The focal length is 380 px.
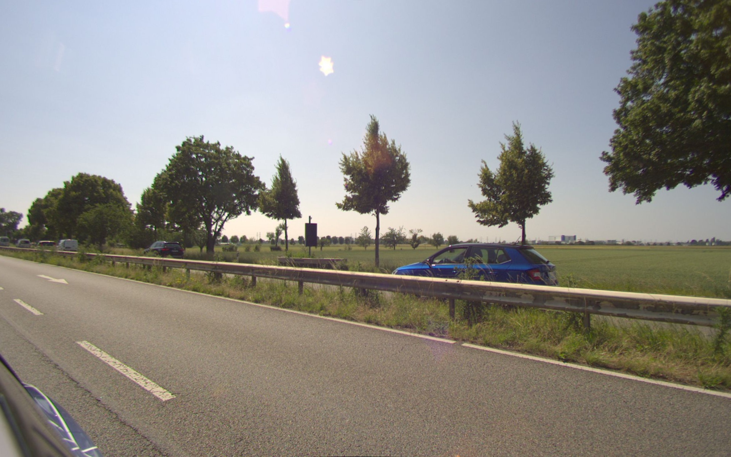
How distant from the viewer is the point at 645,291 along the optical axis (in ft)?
15.8

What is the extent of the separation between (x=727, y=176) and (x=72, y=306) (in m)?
20.9

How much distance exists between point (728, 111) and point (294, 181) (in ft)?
92.4

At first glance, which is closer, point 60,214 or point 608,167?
point 608,167

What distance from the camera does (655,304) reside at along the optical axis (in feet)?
14.9

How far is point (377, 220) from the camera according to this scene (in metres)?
27.0

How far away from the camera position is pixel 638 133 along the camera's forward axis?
49.8 feet

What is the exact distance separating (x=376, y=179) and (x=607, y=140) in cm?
1372

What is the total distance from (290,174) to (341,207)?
990 cm

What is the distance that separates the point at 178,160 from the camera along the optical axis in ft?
120

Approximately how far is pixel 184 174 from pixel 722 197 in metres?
37.1

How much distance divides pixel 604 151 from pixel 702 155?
4.71m

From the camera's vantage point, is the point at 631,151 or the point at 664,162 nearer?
the point at 664,162

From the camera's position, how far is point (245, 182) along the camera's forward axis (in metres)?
42.4

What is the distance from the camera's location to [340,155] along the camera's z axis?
26551 millimetres

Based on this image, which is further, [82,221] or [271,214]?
[82,221]

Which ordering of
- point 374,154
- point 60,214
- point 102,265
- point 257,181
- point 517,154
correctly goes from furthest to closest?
1. point 60,214
2. point 257,181
3. point 374,154
4. point 517,154
5. point 102,265

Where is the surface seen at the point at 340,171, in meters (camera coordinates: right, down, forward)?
(-1.32, -3.83, 26.67)

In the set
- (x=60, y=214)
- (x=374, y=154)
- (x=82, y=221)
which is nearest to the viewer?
(x=374, y=154)

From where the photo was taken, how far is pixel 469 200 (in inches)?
817

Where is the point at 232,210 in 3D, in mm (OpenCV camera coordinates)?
(-13886, -1839, 41507)

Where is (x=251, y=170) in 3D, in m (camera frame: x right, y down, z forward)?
(-11.29, -5.77, 39.64)

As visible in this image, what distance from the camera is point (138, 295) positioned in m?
10.1
